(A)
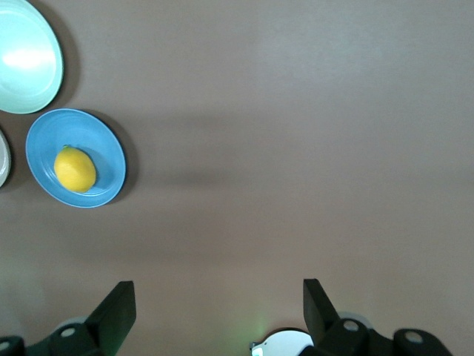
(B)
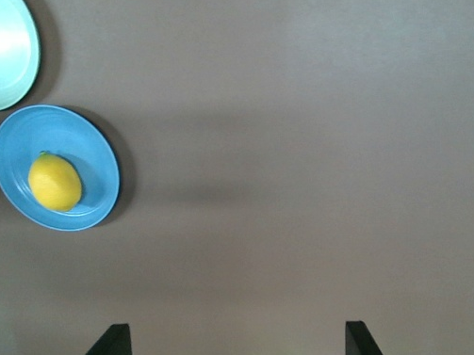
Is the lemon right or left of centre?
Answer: left
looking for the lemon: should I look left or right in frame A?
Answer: left
